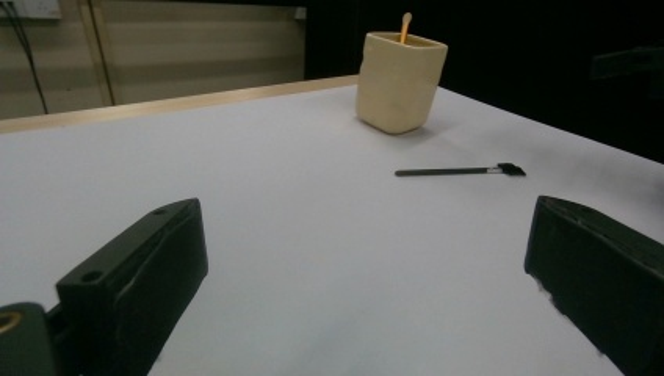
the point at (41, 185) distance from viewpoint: 10.5 inches
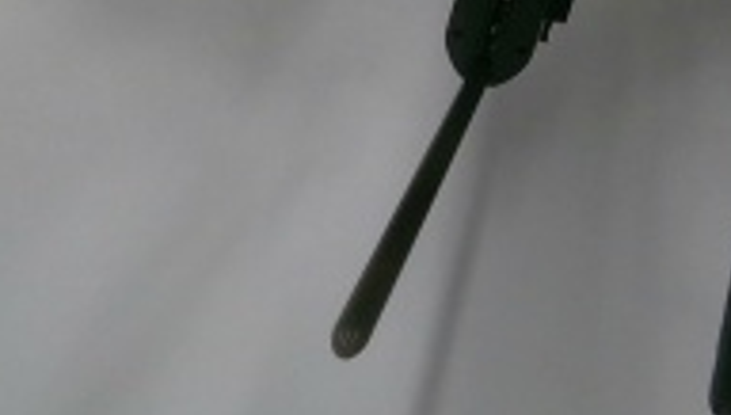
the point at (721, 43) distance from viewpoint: 14.8 inches
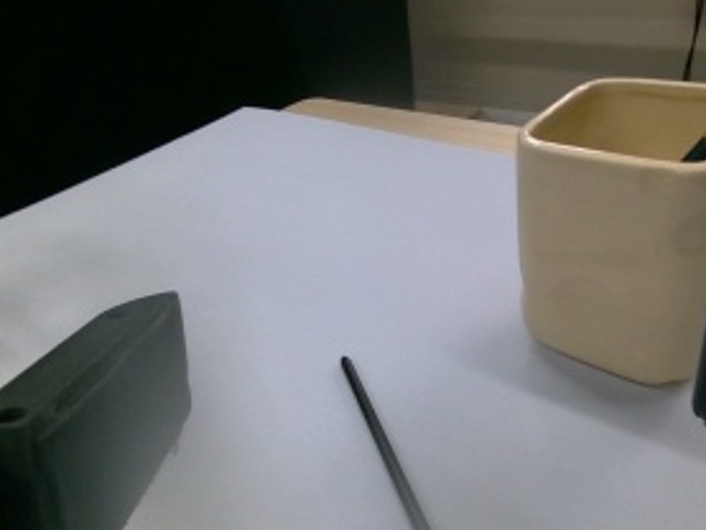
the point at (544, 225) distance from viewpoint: 8.8 inches
